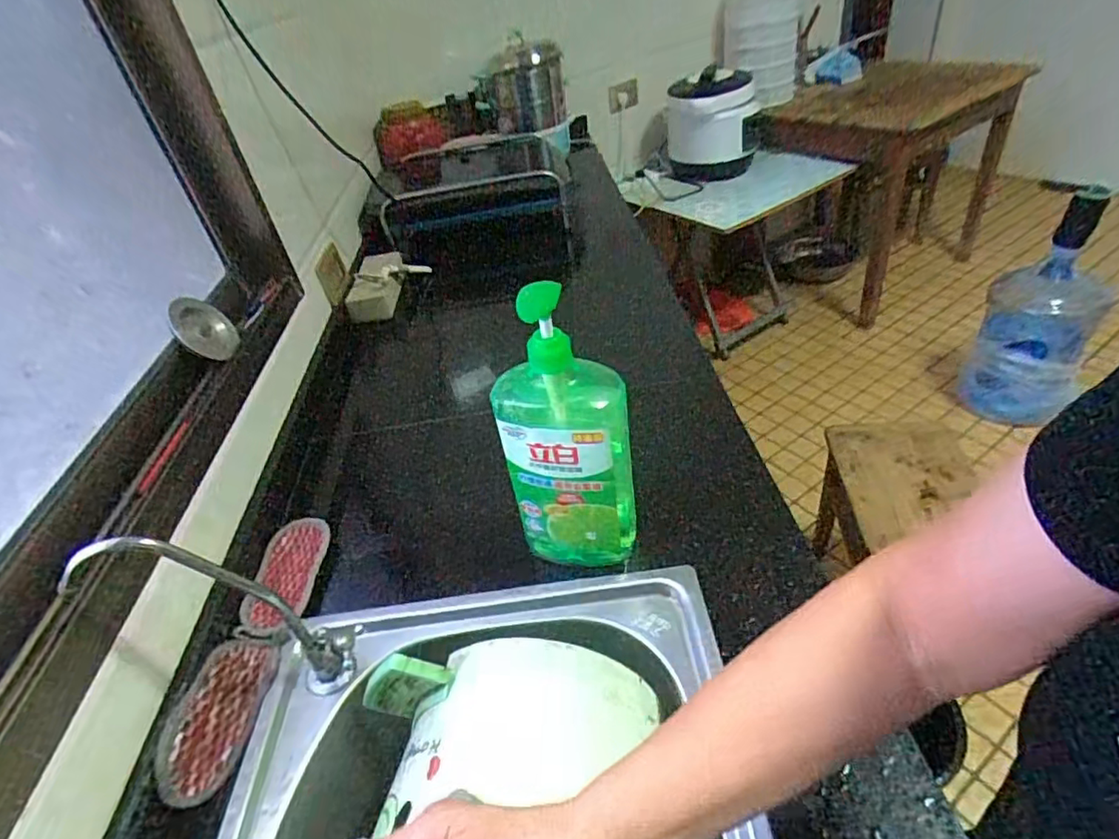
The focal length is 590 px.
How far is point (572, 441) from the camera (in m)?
0.507
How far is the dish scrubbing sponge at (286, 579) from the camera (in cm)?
63.9
